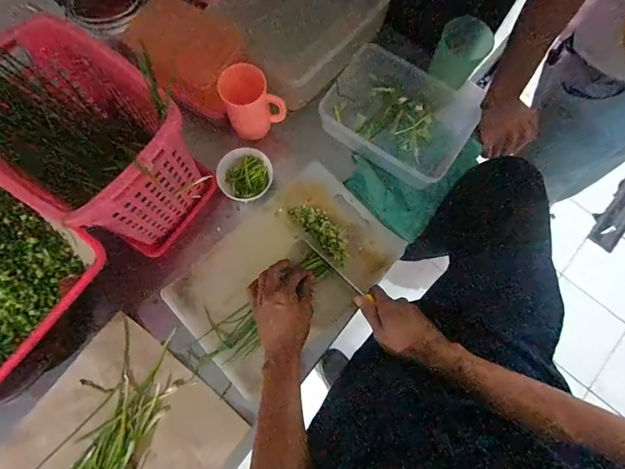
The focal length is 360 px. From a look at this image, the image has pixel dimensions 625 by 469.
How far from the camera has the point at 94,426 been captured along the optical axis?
536 millimetres

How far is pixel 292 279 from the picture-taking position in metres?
0.53

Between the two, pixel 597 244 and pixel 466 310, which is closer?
pixel 466 310

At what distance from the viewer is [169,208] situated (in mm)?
535

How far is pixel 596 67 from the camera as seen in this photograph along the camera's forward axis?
582 millimetres

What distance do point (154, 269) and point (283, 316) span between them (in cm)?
23.9

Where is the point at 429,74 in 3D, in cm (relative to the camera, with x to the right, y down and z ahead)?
(20.8, -28.3, 62.9)

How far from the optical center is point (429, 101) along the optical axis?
0.64 meters

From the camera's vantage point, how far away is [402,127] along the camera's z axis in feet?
2.14

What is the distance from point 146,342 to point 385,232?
42.9 centimetres

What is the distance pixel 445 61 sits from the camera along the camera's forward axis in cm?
61.3

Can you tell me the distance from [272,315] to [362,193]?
0.27m

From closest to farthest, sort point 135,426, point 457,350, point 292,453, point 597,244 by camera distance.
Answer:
point 292,453
point 457,350
point 135,426
point 597,244

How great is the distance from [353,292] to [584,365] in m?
1.45

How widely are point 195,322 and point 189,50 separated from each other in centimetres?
45.3

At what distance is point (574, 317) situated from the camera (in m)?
1.42

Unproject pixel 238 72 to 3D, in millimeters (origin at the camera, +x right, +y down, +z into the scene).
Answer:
(-112, -243, 535)

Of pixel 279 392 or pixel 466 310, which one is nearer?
pixel 279 392

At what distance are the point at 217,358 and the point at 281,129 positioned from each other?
414mm

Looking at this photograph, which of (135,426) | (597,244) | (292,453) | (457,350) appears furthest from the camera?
(597,244)

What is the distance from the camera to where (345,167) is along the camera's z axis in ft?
2.08

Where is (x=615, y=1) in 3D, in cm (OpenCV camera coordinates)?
(42.2, -32.5, 49.6)
